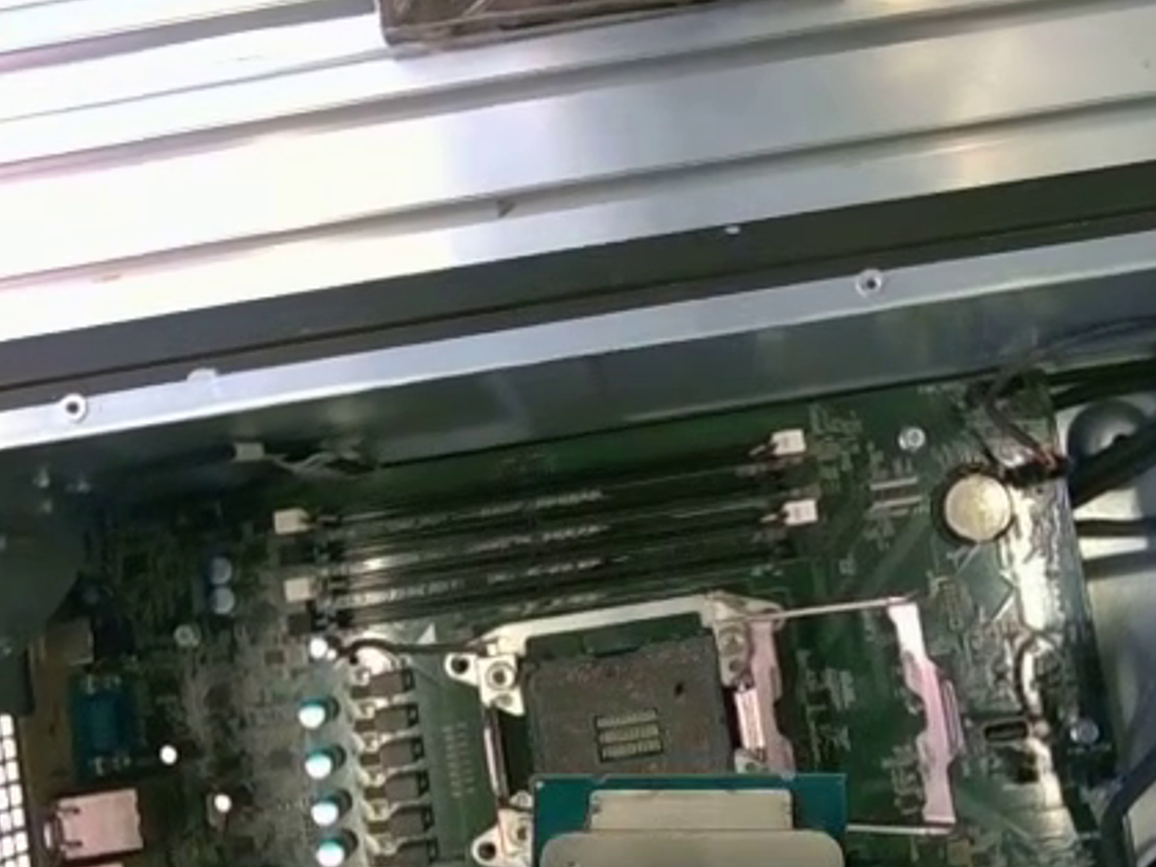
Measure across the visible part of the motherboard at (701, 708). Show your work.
Actual span ≈ 30.7 cm
Edge pixels: (64, 708), (1099, 708)
Apparent span = 1099 − 64 = 1035 px
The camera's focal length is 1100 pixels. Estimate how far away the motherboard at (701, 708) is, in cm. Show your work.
Depth = focal length × actual span / apparent span = 1100 × 30.7 / 1035 = 32.6 cm
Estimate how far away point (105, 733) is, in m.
0.323
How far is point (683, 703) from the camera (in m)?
0.324
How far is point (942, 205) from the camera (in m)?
0.186
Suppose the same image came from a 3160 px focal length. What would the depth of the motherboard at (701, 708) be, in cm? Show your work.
Depth = focal length × actual span / apparent span = 3160 × 30.7 / 1035 = 93.7 cm
